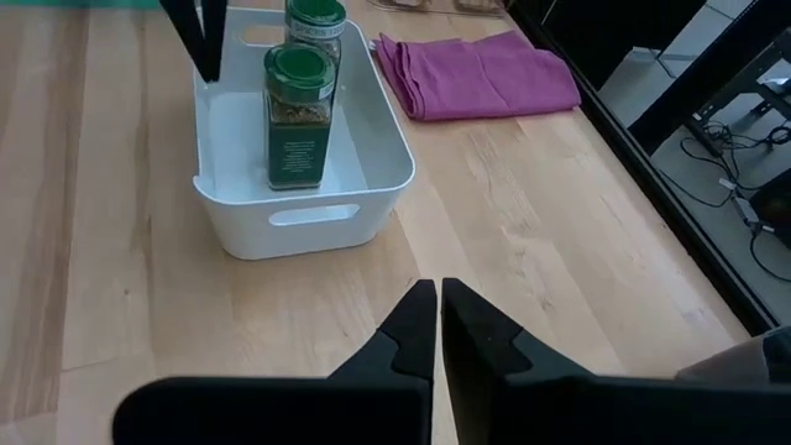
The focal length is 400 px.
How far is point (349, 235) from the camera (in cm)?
30.0
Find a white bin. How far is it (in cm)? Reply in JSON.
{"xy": [270, 223], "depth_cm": 25.3}
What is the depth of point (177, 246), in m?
0.285
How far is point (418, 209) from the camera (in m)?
0.358
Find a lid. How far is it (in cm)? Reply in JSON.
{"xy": [300, 69], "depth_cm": 24.9}
